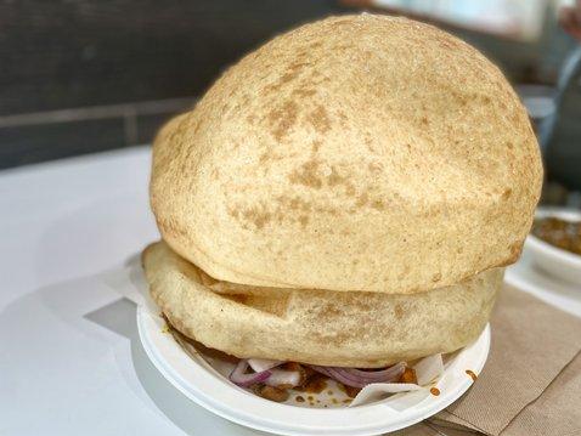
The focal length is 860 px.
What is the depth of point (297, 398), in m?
0.53
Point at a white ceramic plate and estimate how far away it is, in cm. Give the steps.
Position in the image: (293, 415)
Edge pixels: (154, 364), (456, 398)
Span in pixels = √((456 - 154)² + (398 - 364)²) = 304 px
Physical span ≈ 17.1 cm
Depth = focal length × physical span / span in pixels = 860 × 17.1 / 304 = 48.4 cm
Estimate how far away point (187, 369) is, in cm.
49.4
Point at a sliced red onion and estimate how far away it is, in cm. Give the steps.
Position in the image: (361, 374)
Edge pixels: (310, 367), (401, 374)
Span in pixels = √((401 - 310)² + (374 - 367)²) = 91 px
Physical span ≈ 5.7 cm
Depth = focal length × physical span / span in pixels = 860 × 5.7 / 91 = 53.9 cm
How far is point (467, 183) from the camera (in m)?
0.50
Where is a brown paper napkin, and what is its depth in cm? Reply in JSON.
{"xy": [529, 392], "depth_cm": 55.6}
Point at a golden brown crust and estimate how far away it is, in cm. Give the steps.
Position in the image: (351, 164)
Edge pixels: (151, 182), (537, 149)
Span in pixels = √((537 - 151)² + (182 - 149)²) = 387 px
Physical span ≈ 22.2 cm
Depth = focal length × physical span / span in pixels = 860 × 22.2 / 387 = 49.3 cm
